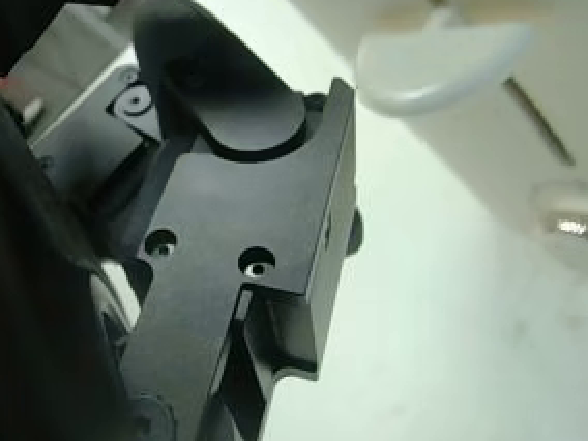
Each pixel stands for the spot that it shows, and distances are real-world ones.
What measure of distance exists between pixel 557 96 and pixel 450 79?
0.030 meters

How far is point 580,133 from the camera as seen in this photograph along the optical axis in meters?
0.153

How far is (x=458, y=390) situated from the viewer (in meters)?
0.242

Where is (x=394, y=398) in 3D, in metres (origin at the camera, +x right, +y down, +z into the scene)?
(0.036, 0.067, 0.257)

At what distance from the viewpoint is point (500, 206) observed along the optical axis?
0.721 feet

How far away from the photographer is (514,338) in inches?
9.39

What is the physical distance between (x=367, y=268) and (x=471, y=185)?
0.090m

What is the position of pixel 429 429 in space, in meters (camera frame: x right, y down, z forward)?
(0.045, 0.073, 0.242)

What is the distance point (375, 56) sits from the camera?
0.140 metres

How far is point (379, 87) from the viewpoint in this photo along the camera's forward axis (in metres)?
0.136

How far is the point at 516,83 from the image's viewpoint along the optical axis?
14.9 cm

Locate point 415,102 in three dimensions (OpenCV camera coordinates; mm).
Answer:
(23, -24, 130)

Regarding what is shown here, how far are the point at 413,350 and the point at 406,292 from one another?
0.025 metres

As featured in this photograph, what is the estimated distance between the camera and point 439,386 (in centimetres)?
24.8

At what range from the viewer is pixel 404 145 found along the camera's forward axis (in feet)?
1.052
